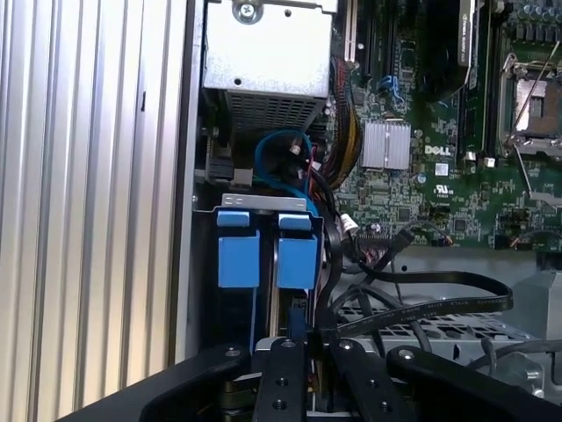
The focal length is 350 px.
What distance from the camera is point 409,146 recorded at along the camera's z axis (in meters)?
0.33

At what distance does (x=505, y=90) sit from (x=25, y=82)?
17.80 inches

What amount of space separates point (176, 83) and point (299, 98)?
0.656 feet

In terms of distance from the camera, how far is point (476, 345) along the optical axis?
0.25m

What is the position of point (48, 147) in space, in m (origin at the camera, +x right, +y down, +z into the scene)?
(-0.212, -0.061, 0.313)

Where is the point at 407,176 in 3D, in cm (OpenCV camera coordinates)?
(11.9, -3.6, 32.8)

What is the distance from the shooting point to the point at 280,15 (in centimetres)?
17.0

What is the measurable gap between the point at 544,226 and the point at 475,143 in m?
0.12

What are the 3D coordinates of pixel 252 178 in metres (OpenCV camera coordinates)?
(-0.020, -0.024, 0.237)

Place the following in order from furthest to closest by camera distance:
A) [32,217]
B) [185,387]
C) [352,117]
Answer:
[32,217] > [352,117] > [185,387]

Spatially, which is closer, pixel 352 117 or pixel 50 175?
pixel 352 117

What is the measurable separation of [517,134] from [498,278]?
144mm

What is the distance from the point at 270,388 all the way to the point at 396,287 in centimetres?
25.1

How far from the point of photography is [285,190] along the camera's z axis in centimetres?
23.5

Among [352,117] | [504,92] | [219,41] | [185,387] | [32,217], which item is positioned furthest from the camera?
[504,92]

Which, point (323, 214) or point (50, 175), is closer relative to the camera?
point (323, 214)

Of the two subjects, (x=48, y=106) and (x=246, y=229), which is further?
(x=48, y=106)

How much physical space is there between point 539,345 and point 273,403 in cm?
22.0

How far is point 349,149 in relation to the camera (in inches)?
9.80

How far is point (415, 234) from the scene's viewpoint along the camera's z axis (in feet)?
1.08

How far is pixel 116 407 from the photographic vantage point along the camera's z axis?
0.08m

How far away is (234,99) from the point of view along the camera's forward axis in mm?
182

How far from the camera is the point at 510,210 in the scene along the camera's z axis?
341mm
